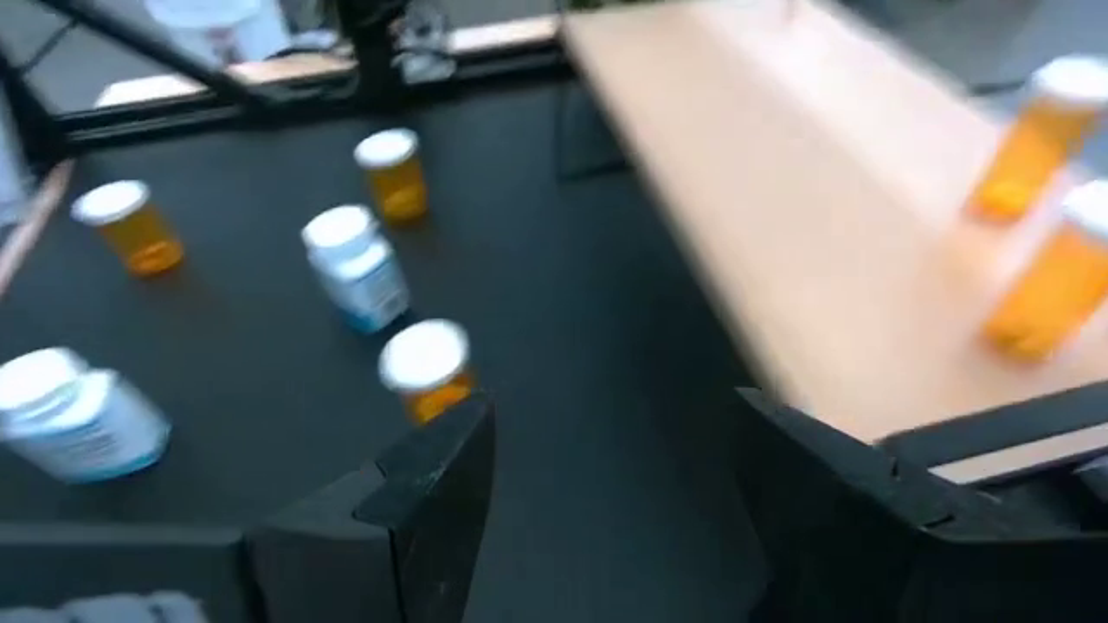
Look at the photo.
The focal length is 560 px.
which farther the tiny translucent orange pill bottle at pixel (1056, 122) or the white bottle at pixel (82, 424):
the white bottle
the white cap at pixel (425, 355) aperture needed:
5 cm
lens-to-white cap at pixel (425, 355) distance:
32 cm
